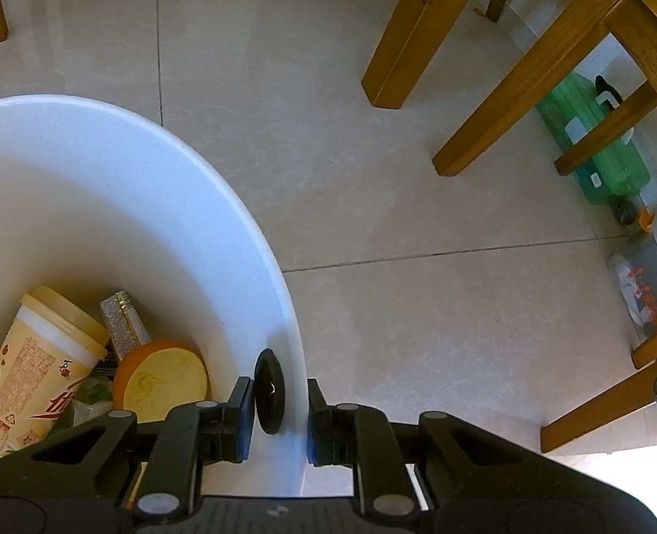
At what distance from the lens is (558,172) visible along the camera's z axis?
0.739 m

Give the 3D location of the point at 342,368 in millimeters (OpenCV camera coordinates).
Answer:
(18, 115, 387)

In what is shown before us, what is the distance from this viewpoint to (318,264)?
1.405 feet

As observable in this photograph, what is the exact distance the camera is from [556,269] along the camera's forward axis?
587 millimetres

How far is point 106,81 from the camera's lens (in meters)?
0.409

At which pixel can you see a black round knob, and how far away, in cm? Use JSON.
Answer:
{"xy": [270, 398], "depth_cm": 11.6}

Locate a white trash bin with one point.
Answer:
(88,187)

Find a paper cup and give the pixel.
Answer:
[40,374]

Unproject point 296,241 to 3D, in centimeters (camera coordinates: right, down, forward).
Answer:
(-3.9, -3.2, 43.1)

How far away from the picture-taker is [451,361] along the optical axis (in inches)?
17.10

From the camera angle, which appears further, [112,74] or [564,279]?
[564,279]

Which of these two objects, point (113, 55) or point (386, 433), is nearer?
point (386, 433)

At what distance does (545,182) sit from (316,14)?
0.652m

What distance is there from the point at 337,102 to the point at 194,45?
0.925 feet

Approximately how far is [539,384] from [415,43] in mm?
591

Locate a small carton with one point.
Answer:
(123, 326)

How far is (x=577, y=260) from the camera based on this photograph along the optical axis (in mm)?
631

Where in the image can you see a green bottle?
(617, 168)

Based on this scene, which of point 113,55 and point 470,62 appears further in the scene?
point 470,62

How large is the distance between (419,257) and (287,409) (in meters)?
0.402

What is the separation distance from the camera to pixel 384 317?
0.428 metres

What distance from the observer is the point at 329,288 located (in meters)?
0.421
